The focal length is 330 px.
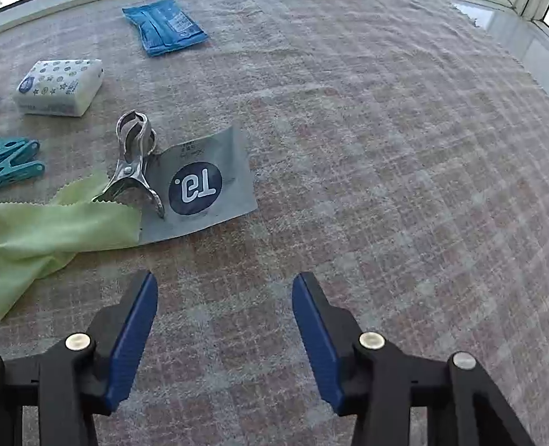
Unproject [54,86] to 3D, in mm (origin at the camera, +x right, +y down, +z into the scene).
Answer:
(-177, -110, 208)

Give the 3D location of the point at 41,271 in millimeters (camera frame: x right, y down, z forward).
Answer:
(-139, 33, 164)

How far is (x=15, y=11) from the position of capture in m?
0.283

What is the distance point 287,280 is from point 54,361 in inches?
5.77

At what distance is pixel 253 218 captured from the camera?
0.694 feet

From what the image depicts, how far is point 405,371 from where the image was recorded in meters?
0.070

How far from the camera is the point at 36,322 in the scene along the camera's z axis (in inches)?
6.10

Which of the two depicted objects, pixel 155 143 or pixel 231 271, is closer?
pixel 231 271

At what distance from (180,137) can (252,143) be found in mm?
54

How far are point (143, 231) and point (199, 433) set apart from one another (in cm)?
12.4

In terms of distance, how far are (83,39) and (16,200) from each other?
0.217 metres

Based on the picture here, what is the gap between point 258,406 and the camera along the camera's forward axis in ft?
0.521

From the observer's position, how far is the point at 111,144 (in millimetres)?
222

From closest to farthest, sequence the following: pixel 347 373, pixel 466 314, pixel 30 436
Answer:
1. pixel 347 373
2. pixel 30 436
3. pixel 466 314

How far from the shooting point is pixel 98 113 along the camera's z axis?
0.235 metres

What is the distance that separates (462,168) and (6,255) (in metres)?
0.362

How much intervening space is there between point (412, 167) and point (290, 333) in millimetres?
165

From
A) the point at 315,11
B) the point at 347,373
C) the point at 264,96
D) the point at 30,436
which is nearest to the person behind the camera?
the point at 347,373

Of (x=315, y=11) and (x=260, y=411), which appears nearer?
(x=260, y=411)

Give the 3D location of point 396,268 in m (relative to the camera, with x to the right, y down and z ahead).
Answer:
(0.082, 0.031, 0.210)

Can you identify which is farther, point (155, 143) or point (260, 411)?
point (155, 143)

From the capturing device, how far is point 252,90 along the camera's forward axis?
0.882 feet

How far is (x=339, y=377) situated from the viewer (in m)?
0.070
